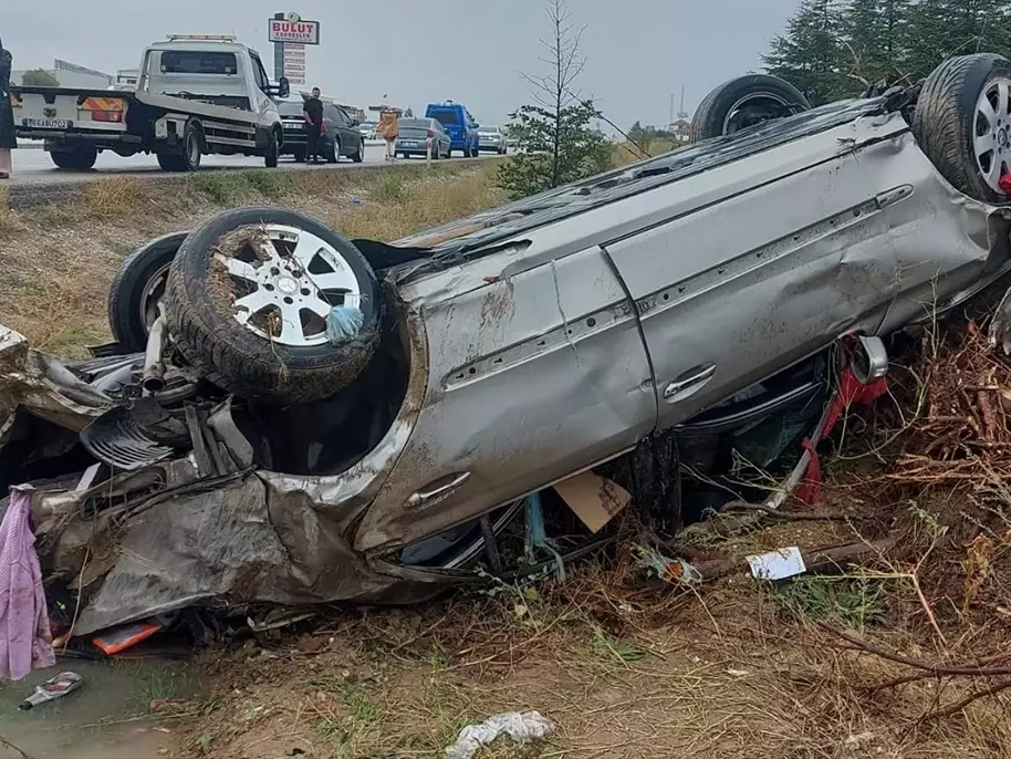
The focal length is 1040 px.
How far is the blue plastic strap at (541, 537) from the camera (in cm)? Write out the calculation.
Endpoints: (529, 494), (561, 581)
Real size ≈ 34.0 cm
Size in the image = sqrt((561 - 529)^2 + (581 - 494)^2) = 93 px
Depth = focal length * real size / size in the image = 1040 * 34.0 / 93 = 380.2 cm
